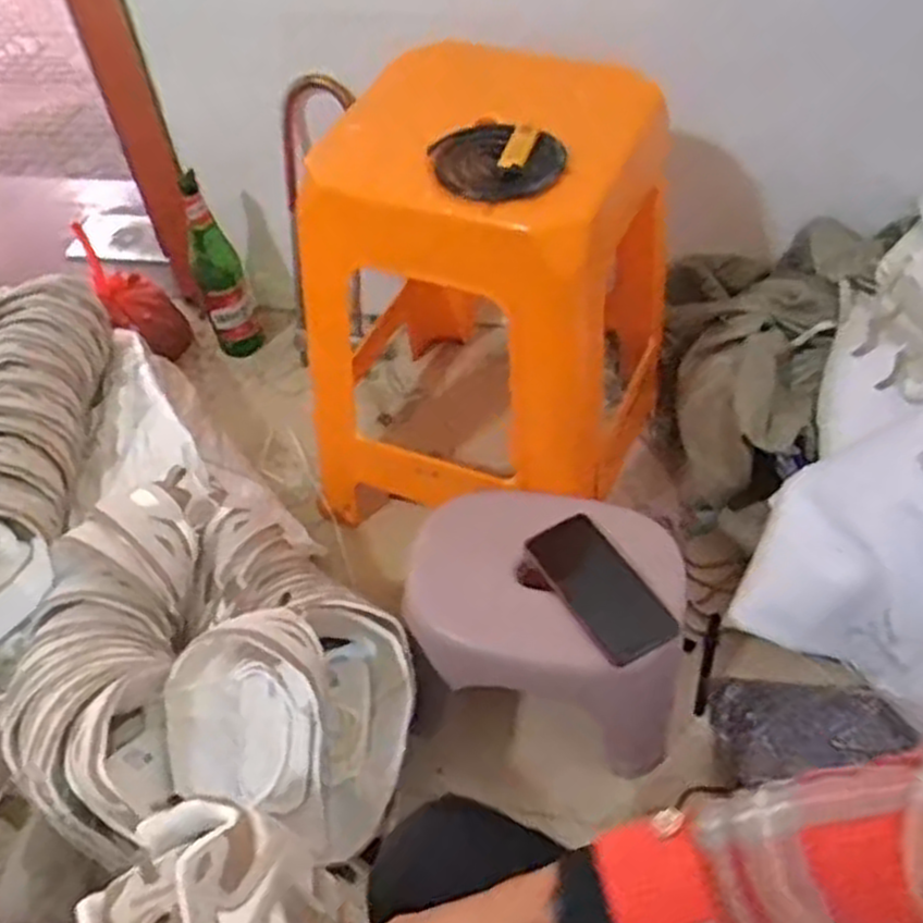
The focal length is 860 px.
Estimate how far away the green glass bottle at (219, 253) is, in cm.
127.2
